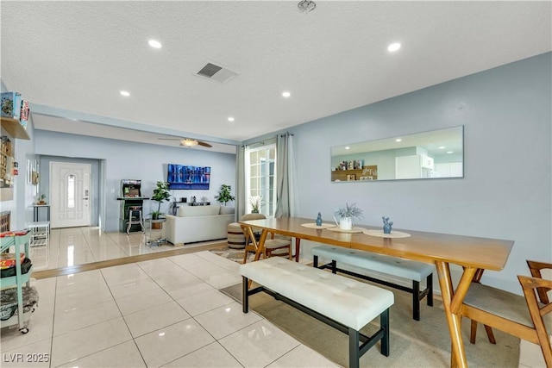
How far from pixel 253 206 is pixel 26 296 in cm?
403

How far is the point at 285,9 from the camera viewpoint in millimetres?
1756

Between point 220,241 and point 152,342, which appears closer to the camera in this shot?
point 152,342

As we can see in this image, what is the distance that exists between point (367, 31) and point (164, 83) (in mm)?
2357

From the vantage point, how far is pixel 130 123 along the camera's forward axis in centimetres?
464

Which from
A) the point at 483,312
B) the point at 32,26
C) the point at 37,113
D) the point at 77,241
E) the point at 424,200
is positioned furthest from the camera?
the point at 77,241

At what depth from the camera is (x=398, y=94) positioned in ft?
10.7

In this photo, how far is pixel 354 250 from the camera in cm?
303

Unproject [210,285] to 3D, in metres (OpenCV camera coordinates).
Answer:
(-0.85, 1.30, 3.08)

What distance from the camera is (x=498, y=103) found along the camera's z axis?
253 cm

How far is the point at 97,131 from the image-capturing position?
5895 mm

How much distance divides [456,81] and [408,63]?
0.80 meters

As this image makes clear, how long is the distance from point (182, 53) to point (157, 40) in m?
0.25

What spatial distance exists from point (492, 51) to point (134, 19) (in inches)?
123

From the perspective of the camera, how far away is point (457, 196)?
278cm

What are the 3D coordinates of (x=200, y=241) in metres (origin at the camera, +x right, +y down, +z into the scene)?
(-1.75, 1.34, 5.57)

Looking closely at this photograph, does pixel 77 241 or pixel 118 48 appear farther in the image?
pixel 77 241

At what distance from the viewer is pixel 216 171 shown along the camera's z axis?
928cm

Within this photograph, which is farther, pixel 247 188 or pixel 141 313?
pixel 247 188

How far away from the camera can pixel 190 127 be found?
199 inches

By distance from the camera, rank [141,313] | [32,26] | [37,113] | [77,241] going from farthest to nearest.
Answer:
[77,241] → [37,113] → [141,313] → [32,26]

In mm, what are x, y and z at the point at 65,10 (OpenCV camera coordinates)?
(-1540, -1271, 1764)

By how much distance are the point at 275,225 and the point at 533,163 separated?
8.77 ft
